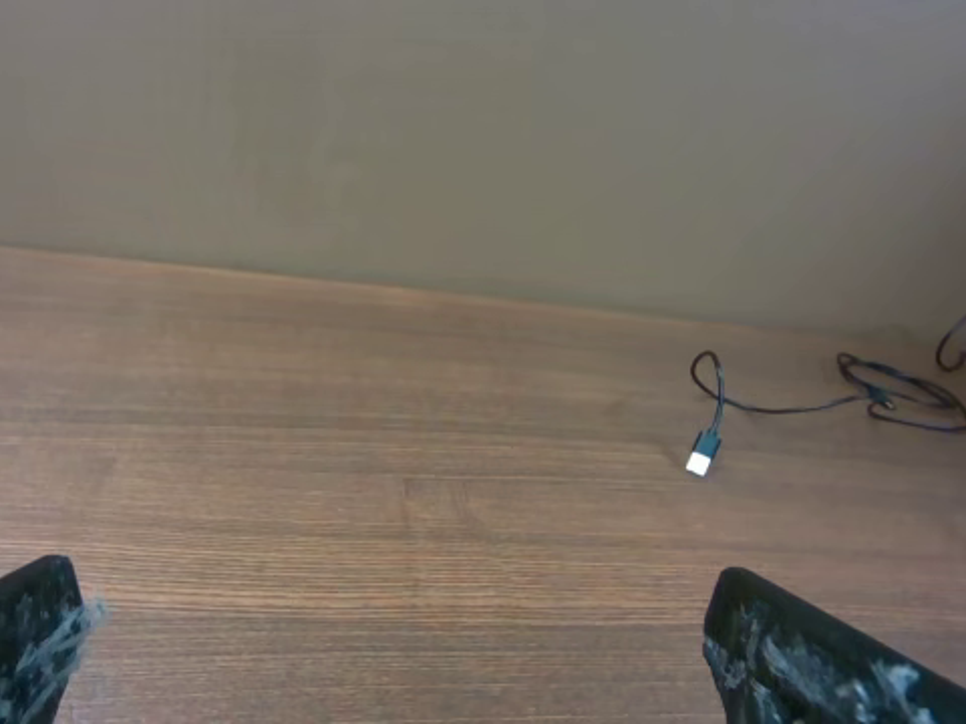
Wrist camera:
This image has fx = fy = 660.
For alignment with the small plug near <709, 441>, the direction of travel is right.
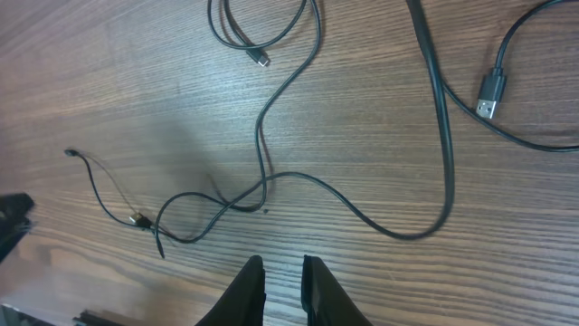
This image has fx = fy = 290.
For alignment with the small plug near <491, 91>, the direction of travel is right.
